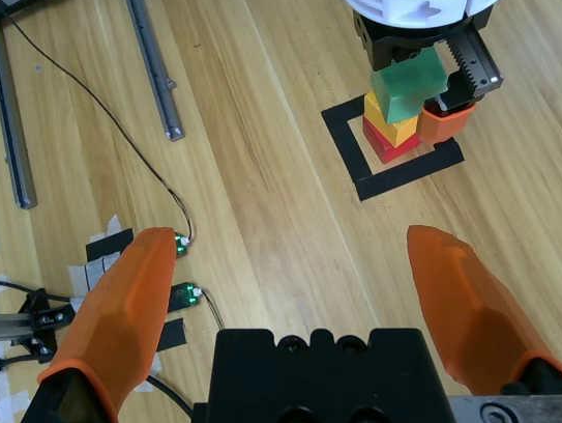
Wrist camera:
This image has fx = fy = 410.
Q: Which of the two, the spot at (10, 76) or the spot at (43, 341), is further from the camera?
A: spot at (10, 76)
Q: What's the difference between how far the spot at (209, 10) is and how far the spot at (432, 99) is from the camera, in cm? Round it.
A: 20
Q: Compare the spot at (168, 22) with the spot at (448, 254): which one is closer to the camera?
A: spot at (448, 254)
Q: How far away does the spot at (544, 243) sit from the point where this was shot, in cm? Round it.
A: 35
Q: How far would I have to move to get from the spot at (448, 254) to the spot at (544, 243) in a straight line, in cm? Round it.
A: 29
